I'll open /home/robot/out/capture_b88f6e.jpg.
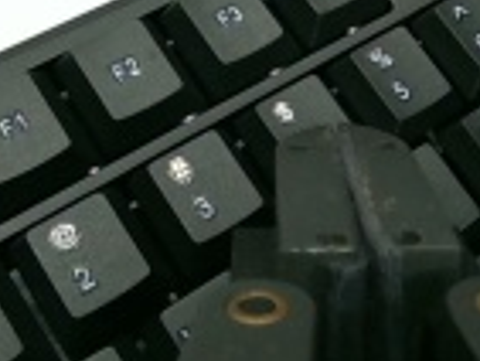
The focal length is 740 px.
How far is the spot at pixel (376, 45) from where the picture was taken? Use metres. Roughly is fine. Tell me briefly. Around 0.12 meters.
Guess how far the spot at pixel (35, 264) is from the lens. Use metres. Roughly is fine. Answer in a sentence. The spot at pixel (35, 264) sits about 0.10 meters away.
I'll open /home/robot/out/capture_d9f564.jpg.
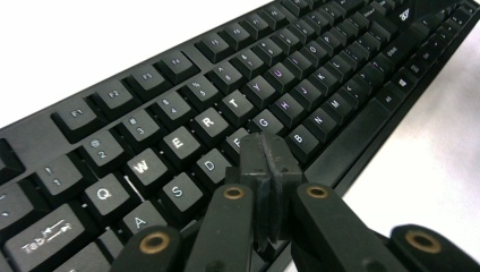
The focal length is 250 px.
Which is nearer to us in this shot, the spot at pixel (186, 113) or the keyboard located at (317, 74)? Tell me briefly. Going with the spot at pixel (186, 113).
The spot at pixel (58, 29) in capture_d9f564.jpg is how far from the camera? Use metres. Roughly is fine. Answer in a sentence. That's 0.16 meters.
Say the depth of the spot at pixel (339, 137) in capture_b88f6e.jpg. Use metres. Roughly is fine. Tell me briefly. 0.09 meters or so.
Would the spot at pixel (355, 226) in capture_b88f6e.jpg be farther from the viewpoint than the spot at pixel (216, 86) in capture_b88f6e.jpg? nope
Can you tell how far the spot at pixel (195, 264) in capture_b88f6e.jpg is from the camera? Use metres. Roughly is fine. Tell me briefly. 0.10 meters.
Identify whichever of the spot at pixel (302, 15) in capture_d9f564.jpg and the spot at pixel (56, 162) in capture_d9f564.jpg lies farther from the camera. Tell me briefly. the spot at pixel (302, 15) in capture_d9f564.jpg
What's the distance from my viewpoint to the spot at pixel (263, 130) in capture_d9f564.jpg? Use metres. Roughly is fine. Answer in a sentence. Its depth is about 0.13 meters.
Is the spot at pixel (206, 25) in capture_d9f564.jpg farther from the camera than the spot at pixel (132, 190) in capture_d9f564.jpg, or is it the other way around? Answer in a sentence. The spot at pixel (206, 25) in capture_d9f564.jpg is the more distant one.
